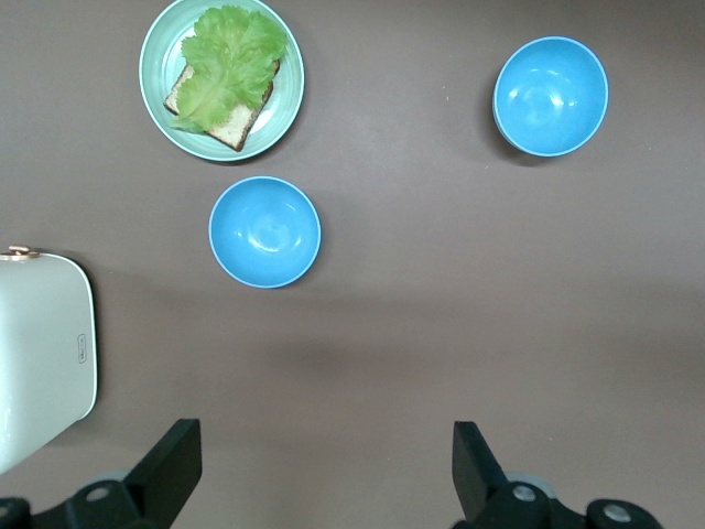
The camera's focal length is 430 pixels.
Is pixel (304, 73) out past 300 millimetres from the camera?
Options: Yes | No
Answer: Yes
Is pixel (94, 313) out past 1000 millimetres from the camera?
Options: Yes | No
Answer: No
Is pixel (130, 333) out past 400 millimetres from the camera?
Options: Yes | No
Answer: Yes
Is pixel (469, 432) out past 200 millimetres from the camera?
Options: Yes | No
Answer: No
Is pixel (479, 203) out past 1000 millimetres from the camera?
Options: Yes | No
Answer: No
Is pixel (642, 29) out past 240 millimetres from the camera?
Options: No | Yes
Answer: Yes
